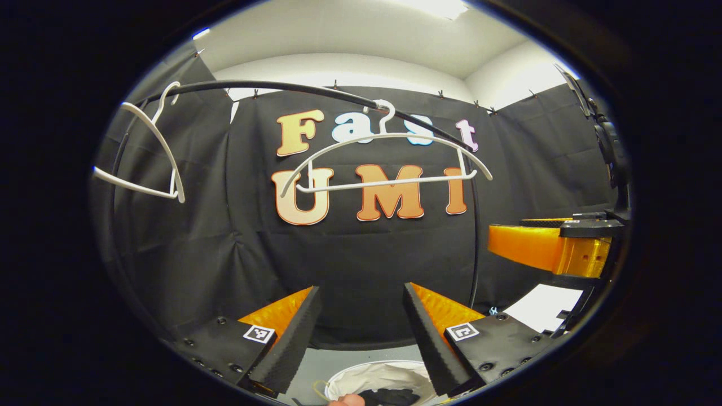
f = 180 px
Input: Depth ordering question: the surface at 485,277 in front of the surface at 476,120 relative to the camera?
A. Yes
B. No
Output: A. Yes
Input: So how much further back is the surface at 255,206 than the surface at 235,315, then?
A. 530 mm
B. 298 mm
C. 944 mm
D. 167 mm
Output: B. 298 mm
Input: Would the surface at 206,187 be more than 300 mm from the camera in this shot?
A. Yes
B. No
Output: A. Yes
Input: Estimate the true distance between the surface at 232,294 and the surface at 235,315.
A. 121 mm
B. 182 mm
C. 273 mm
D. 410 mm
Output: A. 121 mm
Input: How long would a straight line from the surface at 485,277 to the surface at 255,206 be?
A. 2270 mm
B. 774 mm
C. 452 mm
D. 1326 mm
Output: D. 1326 mm
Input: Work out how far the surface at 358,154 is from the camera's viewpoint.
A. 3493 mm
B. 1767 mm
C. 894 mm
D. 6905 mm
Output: C. 894 mm
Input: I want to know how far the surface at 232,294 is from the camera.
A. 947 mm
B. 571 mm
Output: B. 571 mm
